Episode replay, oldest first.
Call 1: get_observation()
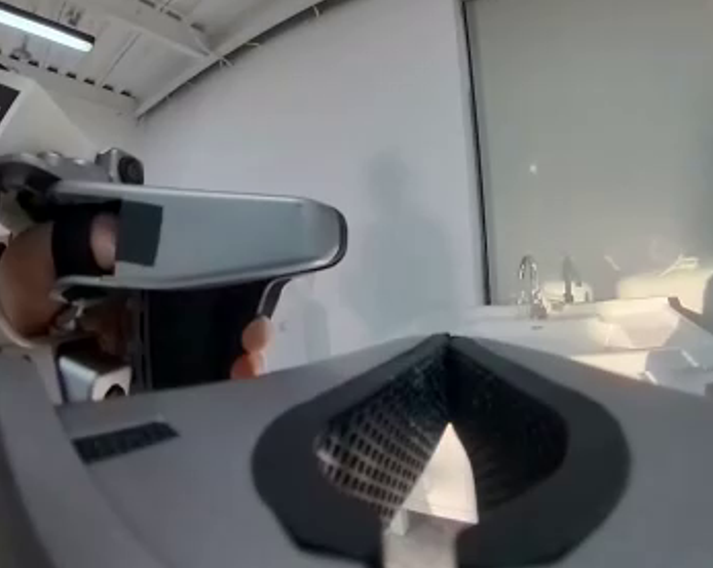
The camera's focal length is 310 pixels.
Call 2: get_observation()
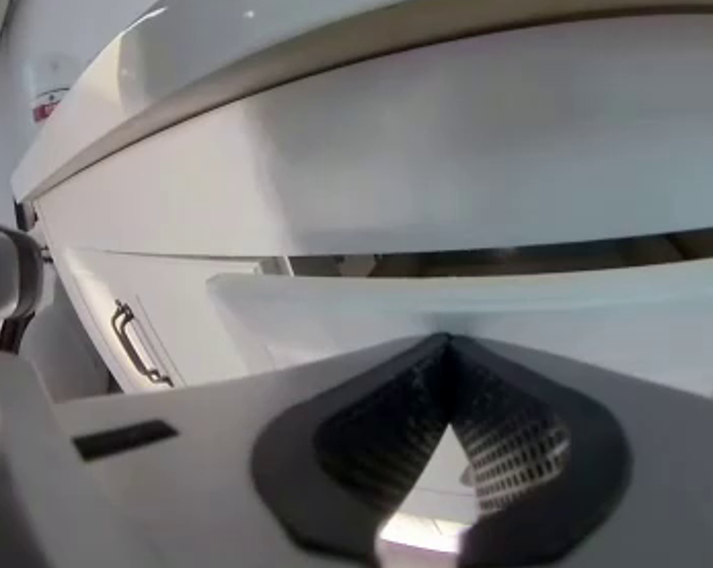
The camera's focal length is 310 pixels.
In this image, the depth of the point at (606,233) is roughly 95 mm.
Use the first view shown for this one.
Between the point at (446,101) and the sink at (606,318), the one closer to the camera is the sink at (606,318).
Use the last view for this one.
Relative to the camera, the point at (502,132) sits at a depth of 93 mm.
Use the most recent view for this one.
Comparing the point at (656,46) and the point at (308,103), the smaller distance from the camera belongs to the point at (656,46).
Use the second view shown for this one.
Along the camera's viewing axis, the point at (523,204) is 105 mm out.
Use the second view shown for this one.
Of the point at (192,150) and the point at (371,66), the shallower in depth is the point at (371,66).
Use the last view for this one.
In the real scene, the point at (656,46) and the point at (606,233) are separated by 75 mm, point to point.
